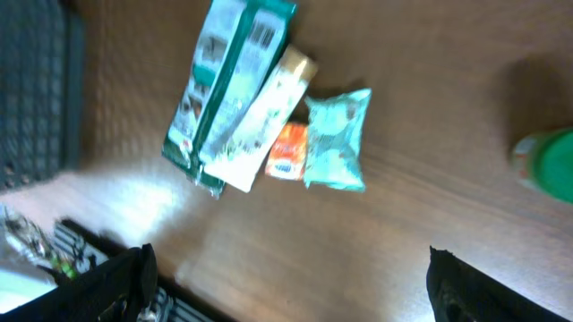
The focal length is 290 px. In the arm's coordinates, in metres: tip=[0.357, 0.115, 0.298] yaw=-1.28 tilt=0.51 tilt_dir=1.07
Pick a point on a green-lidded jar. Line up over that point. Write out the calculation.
Green-lidded jar: pixel (542, 157)
Spot straight below the gripper: (370, 170)
Error right in the image ≈ 0.152 m
Error up in the image ≈ 0.027 m
Image right, in the arm's axes = (cos(yaw), sin(yaw)) = (cos(-1.28), sin(-1.28)) = (0.287, -0.958)
Image up, in the arm's axes = (-sin(yaw), cos(yaw)) = (0.958, 0.287)
Move = error right × image right + error up × image up = 0.152 × (0.287, -0.958) + 0.027 × (0.958, 0.287) = (0.069, -0.138) m
New position = tip + move = (0.357, 0.115) + (0.069, -0.138) = (0.426, -0.023) m
Length of the move = √(0.069² + (-0.138)²) = 0.154 m
Lined up already (within 0.02 m)? 0.154 ≥ 0.02, so no
